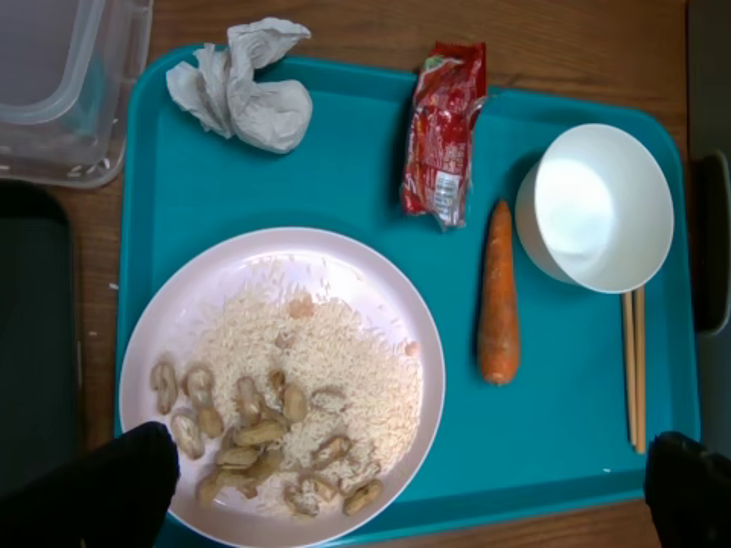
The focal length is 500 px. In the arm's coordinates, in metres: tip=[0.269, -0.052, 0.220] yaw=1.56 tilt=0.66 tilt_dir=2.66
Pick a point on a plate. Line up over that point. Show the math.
Plate: at (282, 382)
Spot straight below the gripper: (290, 370)
Offset right in the image ≈ -0.005 m
Offset up in the image ≈ -0.007 m
Image right, in the arm's axes = (cos(yaw), sin(yaw)) = (cos(1.56), sin(1.56)) = (0.011, 1.000)
Image up, in the arm's axes = (-sin(yaw), cos(yaw)) = (-1.000, 0.011)
Move = offset right × image right + offset up × image up = -0.005 × (0.011, 1.000) + (-0.007) × (-1.000, 0.011) = (0.007, -0.005) m
Goal = tip + move = (0.269, -0.052) + (0.007, -0.005) = (0.276, -0.057) m
Length of the move = √(0.007² + (-0.005)²) = 0.009 m
Lined up before the move (within 0.02 m)? 0.009 < 0.02, so yes
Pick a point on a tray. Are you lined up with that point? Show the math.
Tray: at (564, 411)
Spot straight below the gripper: (290, 370)
Offset right in the image ≈ 0.203 m
Offset up in the image ≈ -0.034 m
Image right, in the arm's axes = (cos(yaw), sin(yaw)) = (cos(1.56), sin(1.56)) = (0.011, 1.000)
Image up, in the arm's axes = (-sin(yaw), cos(yaw)) = (-1.000, 0.011)
Move = offset right × image right + offset up × image up = 0.203 × (0.011, 1.000) + (-0.034) × (-1.000, 0.011) = (0.036, 0.203) m
Goal = tip + move = (0.269, -0.052) + (0.036, 0.203) = (0.305, 0.151) m
Length of the move = √(0.036² + 0.203²) = 0.206 m
Lined up (within 0.02 m)? 0.206 ≥ 0.02, so no
